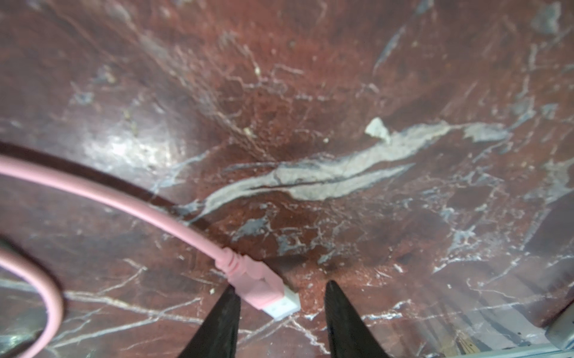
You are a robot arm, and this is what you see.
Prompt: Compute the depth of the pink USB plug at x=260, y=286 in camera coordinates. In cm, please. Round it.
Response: 9 cm

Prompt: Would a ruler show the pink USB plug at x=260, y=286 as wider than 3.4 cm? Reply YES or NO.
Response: NO

